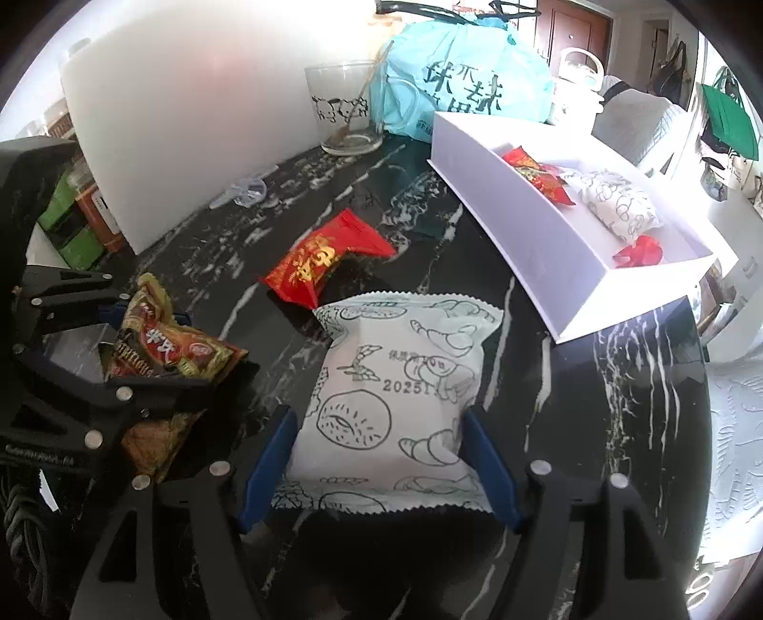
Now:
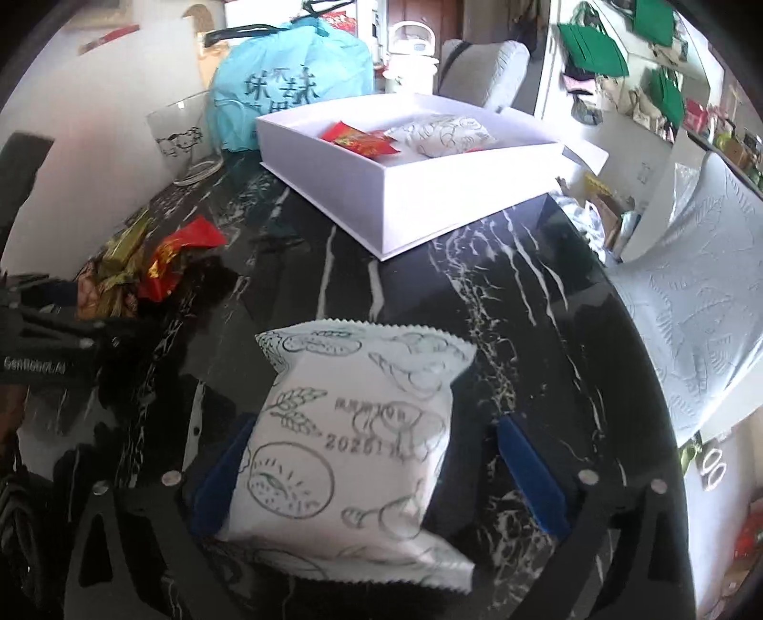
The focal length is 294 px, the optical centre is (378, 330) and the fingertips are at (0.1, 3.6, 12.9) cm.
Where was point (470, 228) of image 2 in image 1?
[628, 326]
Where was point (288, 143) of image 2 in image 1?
[474, 157]
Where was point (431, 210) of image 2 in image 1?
[610, 308]
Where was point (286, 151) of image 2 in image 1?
[470, 165]
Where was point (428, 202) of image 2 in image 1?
[616, 301]
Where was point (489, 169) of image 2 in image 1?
[666, 277]
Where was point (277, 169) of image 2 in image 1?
[449, 177]
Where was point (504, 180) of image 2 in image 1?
[669, 286]
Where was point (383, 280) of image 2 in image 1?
[552, 362]
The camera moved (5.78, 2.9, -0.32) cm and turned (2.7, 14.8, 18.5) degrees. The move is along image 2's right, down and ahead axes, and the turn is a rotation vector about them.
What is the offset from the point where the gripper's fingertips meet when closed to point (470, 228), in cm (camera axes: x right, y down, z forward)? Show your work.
Same point in image 1: (628, 326)
Lens distortion: too large to triangulate
Depth by eye ≈ 19.8 cm
Right of the camera ≈ 6.8 cm
Down from the camera ≈ -7.4 cm
From the fingertips = (right, down, depth) − fingertips = (6.8, -7.4, 19.8) − (0.1, 3.6, 12.9) = (6.7, -11.0, 6.9) cm
Between the fingers? no
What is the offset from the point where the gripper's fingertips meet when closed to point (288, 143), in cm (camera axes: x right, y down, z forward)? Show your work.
Same point in image 1: (474, 157)
Lens distortion: too large to triangulate
Depth by eye ≈ 19.4 cm
Right of the camera ≈ -7.2 cm
Down from the camera ≈ -15.1 cm
From the fingertips = (right, down, depth) − fingertips = (-7.2, -15.1, 19.4) − (0.1, 3.6, 12.9) = (-7.3, -18.7, 6.5) cm
Between the fingers? no
